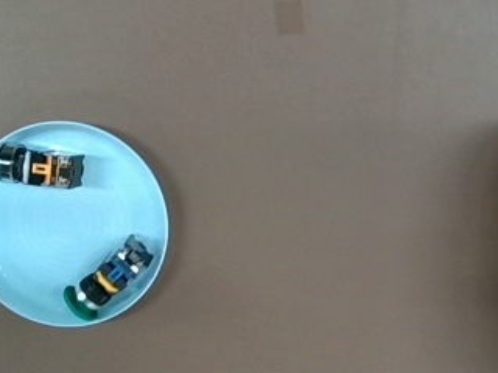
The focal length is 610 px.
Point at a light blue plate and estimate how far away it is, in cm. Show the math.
Position in the image: (35, 240)
Edge pixels: (63, 122), (63, 325)
Size in the image = 325 - 122 = 203 px
True size ≈ 18.4 cm
Distance = focal length · true size / size in the image = 610 · 18.4 / 203 = 55.3 cm
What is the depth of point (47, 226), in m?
0.55
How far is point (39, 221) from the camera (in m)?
0.55
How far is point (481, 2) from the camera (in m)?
0.52
